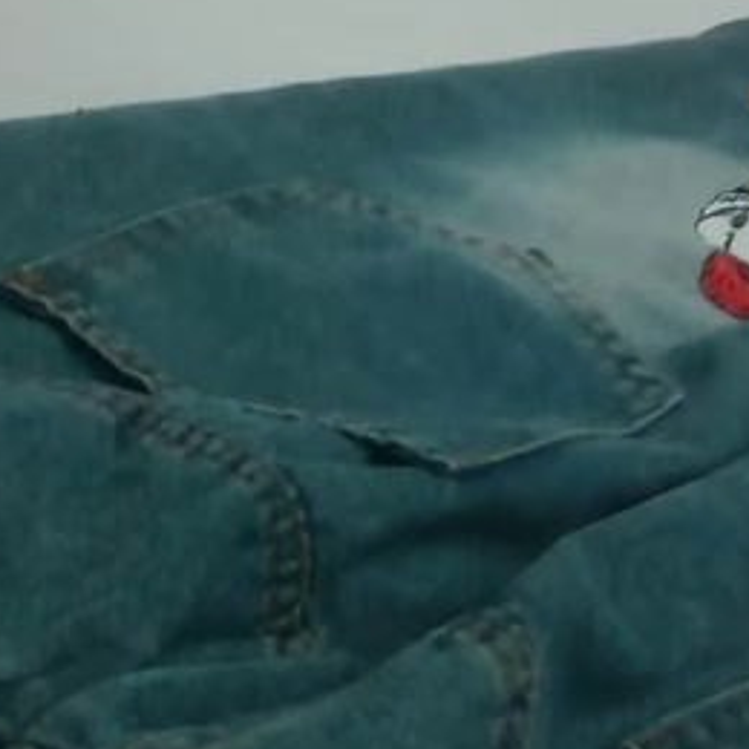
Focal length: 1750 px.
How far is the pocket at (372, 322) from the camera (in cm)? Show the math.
Physical size ≈ 14.1 cm
Opposite edges: (75, 247), (675, 400)
Apparent size = √((675 - 75)² + (400 - 247)²) = 619 px
Distance = focal length · physical size / apparent size = 1750 · 14.1 / 619 = 39.9 cm
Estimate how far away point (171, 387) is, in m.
0.369
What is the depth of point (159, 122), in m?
0.450
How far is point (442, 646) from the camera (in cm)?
30.7
